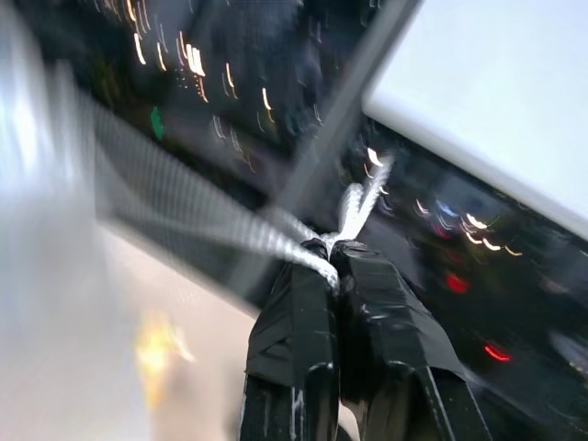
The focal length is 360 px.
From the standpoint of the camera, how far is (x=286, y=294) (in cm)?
6.8

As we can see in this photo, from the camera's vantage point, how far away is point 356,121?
2.699ft

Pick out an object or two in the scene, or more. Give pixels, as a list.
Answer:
- braided drawstring (276,237)

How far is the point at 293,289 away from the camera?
0.068 m

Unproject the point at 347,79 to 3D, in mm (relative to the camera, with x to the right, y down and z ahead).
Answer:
(131, -321, 812)

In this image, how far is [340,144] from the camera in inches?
32.70

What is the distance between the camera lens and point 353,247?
0.274 ft

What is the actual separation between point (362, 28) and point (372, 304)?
2.980 feet

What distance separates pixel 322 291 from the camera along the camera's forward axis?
0.067 m

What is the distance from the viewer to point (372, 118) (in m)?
0.816

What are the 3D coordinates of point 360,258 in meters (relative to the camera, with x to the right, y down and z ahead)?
(0.015, 0.008, 0.077)

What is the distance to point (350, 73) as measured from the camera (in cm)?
81.0

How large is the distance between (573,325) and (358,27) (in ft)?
2.850

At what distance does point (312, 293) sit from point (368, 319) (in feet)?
0.036
